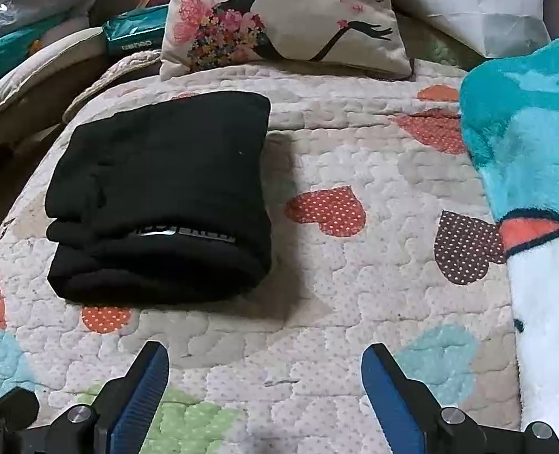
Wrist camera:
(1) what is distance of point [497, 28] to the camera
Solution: 14.2 inches
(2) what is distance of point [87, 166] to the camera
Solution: 9.0 inches
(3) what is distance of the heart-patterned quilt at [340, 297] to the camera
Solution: 8.2 inches
